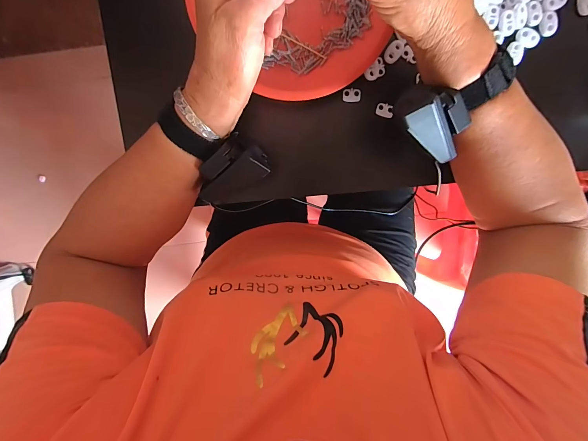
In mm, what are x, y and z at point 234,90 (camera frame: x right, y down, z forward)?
(-45, -99, 225)

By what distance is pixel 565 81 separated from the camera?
0.338 m

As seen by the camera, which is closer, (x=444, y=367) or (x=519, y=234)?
(x=444, y=367)

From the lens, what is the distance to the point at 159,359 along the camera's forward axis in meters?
0.214

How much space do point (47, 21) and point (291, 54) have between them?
1.228m

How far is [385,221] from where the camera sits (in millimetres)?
520

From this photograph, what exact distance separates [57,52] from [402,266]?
4.493 ft

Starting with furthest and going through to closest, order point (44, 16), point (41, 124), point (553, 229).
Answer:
point (41, 124), point (44, 16), point (553, 229)

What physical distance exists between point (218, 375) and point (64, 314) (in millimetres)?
135

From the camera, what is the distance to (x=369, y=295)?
0.934 feet

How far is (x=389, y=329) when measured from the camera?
0.818ft

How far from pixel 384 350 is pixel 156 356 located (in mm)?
172

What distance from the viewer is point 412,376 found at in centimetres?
21.1

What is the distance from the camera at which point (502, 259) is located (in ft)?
0.899

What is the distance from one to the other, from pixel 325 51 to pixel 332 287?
239 millimetres

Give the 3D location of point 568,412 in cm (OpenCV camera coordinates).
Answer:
(15.4, 10.8, 16.7)

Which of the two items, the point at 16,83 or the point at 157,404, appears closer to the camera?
the point at 157,404

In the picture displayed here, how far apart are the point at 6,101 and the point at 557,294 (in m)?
1.579

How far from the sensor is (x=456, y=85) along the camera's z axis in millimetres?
227

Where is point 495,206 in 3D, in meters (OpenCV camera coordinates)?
(0.189, -0.013, 0.278)

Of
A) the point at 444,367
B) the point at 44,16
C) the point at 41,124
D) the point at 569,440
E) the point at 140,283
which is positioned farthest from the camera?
the point at 41,124

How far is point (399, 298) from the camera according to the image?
28.2cm

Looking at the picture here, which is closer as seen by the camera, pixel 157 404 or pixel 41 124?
pixel 157 404
